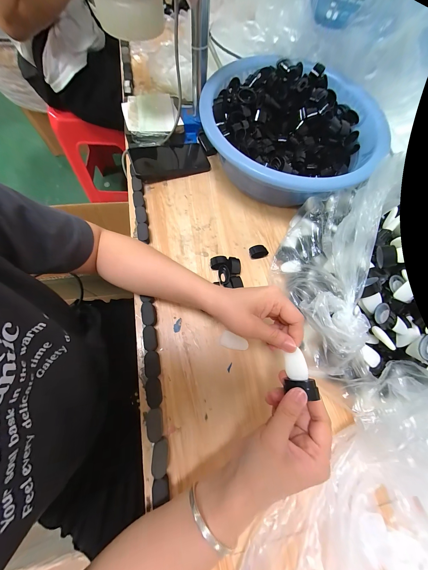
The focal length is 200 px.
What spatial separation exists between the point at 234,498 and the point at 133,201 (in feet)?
1.441

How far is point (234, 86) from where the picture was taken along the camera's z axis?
42.7 cm

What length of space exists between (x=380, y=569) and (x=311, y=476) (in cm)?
22.0

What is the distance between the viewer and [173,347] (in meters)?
0.314

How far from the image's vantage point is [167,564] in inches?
7.15

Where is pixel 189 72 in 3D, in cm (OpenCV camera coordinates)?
(-6.3, -53.5, 50.4)

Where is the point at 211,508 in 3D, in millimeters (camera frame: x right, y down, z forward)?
(-2, 206, 185)

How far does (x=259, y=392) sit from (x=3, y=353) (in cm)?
29.8

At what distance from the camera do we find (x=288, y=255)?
0.338 metres

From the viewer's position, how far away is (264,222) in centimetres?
41.8

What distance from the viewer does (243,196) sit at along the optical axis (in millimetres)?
422

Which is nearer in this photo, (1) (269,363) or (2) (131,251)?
(2) (131,251)

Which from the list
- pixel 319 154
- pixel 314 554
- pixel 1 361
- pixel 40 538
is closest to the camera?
pixel 1 361

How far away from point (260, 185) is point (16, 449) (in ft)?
1.477

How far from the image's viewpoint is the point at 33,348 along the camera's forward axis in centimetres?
21.7

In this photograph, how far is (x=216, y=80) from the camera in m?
0.409

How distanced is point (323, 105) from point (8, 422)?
705 mm

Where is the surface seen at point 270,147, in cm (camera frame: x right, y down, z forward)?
(11.7, -28.4, 41.4)

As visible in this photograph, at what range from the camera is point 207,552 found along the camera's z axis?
180 millimetres

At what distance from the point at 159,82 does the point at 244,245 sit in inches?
20.92

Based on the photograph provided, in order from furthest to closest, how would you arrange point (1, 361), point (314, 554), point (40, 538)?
point (40, 538)
point (314, 554)
point (1, 361)

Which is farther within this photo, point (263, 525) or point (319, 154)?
point (319, 154)

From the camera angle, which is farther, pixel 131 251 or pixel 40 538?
pixel 40 538
